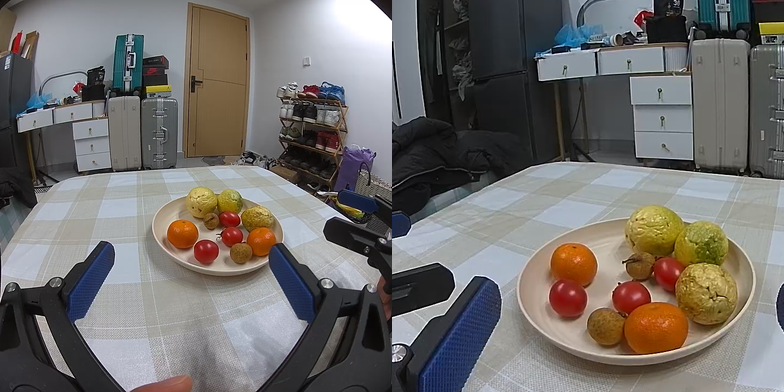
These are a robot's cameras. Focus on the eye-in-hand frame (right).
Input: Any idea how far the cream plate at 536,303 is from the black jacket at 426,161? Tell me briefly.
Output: Approximately 68.3 cm.
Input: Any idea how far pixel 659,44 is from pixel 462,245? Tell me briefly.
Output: Approximately 165.1 cm.
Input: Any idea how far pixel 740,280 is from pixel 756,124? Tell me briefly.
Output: Approximately 155.6 cm.
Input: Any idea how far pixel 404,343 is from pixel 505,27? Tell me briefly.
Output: Approximately 229.6 cm.
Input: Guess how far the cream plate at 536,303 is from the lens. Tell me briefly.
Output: It's roughly 26.8 cm from the lens.
